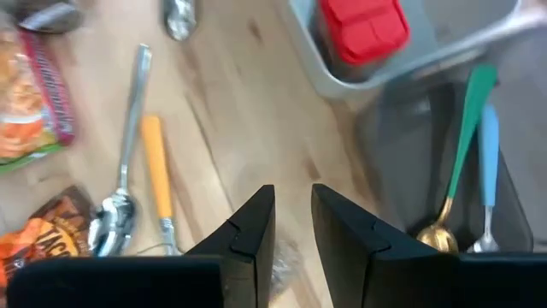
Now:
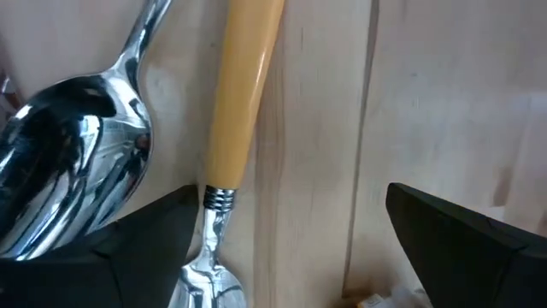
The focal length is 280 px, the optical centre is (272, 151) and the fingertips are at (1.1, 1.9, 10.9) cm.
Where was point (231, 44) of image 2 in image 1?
[153, 171]
